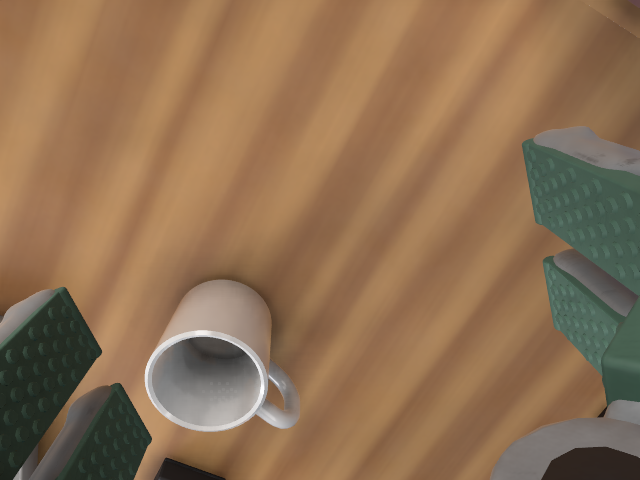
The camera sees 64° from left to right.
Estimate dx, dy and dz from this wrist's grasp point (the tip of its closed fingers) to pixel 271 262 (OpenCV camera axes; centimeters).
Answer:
(-3.2, -0.1, 21.6)

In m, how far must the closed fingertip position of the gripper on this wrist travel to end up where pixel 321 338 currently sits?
0.24

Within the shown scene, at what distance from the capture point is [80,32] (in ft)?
0.95

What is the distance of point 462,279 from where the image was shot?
353 millimetres

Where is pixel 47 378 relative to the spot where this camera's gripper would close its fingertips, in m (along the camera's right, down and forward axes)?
(-0.057, 0.013, -0.019)

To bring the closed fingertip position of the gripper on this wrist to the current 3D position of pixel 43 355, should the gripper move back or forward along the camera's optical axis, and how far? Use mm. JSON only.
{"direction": "back", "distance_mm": 18}

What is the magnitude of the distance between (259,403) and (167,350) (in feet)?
0.23

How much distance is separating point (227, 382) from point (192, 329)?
7.5cm

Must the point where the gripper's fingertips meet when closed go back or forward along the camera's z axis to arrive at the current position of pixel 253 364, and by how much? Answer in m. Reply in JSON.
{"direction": "forward", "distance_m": 0.215}

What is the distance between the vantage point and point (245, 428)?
39.5 centimetres

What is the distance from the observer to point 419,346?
37.2cm

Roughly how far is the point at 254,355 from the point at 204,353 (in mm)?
90

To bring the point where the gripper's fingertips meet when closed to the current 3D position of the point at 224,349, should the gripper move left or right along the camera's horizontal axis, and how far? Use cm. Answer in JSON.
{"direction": "left", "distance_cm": 6.7}

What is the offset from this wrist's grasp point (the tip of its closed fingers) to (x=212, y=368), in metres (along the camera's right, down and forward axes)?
(-0.073, 0.072, 0.224)

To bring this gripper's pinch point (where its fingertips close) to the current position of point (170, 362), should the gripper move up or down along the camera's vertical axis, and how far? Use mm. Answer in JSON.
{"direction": "down", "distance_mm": 61}

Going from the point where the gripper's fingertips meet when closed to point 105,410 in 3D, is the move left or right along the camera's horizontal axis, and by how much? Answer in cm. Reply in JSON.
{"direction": "left", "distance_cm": 5.2}

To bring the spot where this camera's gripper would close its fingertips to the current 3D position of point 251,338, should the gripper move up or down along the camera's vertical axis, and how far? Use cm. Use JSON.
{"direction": "down", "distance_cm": 4.0}

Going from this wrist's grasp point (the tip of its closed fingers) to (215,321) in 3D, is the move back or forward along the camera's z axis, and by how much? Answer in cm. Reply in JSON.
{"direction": "forward", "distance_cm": 16.2}

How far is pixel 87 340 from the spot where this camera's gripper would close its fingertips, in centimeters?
5.7

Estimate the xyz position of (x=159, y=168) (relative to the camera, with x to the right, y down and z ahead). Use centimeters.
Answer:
(-10.0, -4.5, 31.9)
